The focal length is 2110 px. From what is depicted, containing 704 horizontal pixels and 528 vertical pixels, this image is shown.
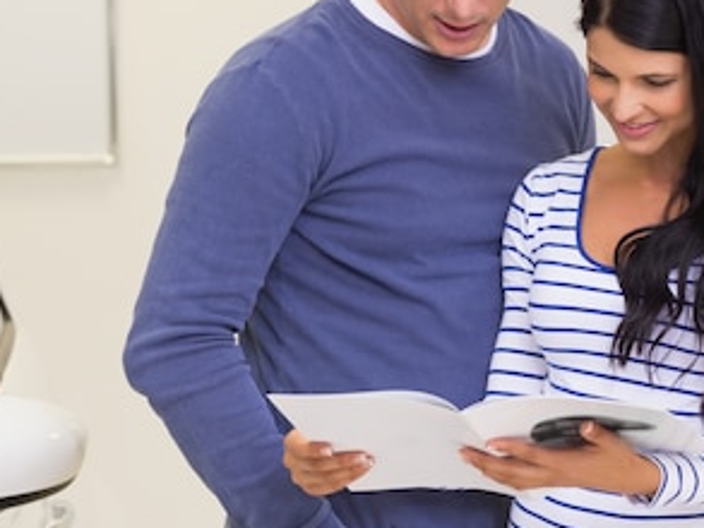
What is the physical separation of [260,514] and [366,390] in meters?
0.20

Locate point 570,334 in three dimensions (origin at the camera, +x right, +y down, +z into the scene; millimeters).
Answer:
(220, 71, 2135)

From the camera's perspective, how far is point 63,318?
5325 millimetres

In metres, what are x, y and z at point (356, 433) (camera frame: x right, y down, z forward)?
(0.00, 0.16, 2.01)

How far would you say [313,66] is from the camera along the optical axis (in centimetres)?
221

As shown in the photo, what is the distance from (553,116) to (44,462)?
70 centimetres

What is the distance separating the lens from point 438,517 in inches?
90.1

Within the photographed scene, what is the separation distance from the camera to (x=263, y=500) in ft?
7.01

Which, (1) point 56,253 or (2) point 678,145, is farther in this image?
(1) point 56,253

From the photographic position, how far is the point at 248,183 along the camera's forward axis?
215 centimetres

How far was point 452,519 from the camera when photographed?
2.29 metres

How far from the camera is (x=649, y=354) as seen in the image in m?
2.10

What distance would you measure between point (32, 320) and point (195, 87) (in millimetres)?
715

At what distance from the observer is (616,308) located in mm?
2118

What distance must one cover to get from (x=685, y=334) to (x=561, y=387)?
142mm

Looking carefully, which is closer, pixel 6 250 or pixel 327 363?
pixel 327 363

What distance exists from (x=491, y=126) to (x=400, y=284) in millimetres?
211

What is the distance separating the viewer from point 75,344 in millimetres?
5332

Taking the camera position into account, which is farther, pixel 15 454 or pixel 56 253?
pixel 56 253

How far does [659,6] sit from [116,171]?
131 inches

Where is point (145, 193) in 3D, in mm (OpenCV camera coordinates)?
(-519, -178, 5290)
